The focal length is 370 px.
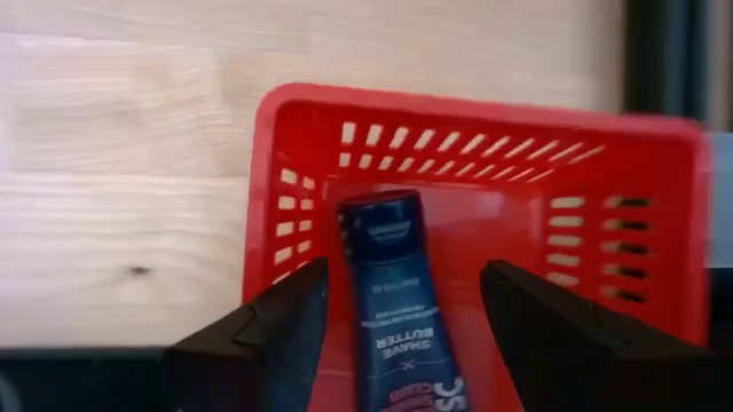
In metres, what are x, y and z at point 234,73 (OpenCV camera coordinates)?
(-0.052, -0.052, 0.143)

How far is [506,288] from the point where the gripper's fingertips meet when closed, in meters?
0.03

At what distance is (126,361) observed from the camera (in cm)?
3.5

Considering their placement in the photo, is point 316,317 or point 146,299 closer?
point 316,317

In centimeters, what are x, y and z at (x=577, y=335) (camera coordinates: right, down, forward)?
(3.7, 2.2, 6.4)

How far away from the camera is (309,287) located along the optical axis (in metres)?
0.08

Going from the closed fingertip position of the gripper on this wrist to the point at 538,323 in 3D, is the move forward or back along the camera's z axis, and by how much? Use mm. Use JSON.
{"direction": "back", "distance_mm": 33}

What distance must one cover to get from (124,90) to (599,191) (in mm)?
178

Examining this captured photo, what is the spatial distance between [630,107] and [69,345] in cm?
24.5

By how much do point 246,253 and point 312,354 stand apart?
0.093ft

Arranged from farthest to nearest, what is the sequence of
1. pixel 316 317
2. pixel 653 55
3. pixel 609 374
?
pixel 653 55, pixel 316 317, pixel 609 374

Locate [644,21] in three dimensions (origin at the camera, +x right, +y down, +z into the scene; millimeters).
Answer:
(120, -82, 160)

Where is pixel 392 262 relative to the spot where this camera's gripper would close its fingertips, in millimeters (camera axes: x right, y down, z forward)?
(-3, -1, 11)

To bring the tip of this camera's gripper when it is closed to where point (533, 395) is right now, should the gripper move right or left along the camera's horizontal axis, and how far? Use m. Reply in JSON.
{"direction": "right", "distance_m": 0.025}

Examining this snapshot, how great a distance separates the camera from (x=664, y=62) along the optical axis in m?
0.15

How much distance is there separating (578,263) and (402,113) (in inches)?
3.92

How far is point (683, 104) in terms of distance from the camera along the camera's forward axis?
15.5 cm

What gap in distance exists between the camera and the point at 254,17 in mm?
144

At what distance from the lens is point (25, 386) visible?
0.118 feet

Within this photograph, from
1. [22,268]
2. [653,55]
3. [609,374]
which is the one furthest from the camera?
[653,55]

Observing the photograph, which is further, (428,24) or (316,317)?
(428,24)

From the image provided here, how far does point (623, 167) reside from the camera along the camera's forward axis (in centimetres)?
12.0

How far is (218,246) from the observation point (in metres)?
0.14

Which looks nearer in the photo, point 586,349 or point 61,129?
point 586,349

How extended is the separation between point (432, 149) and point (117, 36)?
4.85 inches

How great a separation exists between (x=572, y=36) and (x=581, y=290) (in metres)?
0.11

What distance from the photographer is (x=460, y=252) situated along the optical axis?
0.15 metres
